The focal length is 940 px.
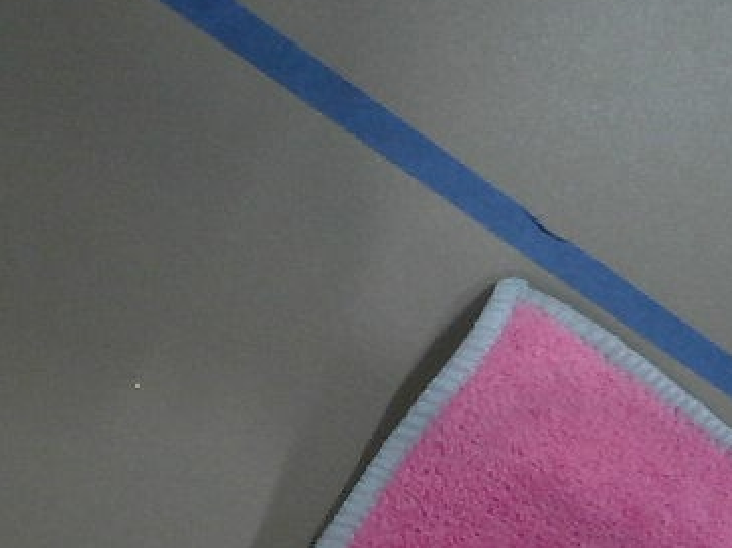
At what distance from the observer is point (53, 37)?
204mm

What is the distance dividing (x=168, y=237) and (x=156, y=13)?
0.050 metres

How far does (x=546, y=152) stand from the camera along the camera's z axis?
0.777 ft

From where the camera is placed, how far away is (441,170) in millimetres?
229

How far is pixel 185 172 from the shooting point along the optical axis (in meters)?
0.212

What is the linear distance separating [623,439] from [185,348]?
0.114m

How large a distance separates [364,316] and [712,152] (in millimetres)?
109

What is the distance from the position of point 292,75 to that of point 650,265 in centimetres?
10.6

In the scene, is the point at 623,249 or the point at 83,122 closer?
the point at 83,122

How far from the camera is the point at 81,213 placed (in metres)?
0.206

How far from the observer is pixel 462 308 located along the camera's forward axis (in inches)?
9.06

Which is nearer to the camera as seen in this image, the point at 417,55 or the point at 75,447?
the point at 75,447

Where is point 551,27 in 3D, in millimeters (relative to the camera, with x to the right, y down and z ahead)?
(48, -64, 237)

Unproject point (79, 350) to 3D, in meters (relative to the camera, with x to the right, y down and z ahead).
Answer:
(-0.060, 0.016, 0.205)

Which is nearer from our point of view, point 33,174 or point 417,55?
point 33,174

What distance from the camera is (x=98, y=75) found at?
20.7cm

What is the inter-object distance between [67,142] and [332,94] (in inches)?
2.33

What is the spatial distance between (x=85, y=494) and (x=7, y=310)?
42 mm

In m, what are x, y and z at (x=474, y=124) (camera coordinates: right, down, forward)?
(0.027, -0.037, 0.231)

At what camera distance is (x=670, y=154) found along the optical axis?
0.247m

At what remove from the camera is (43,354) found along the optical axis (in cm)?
20.4
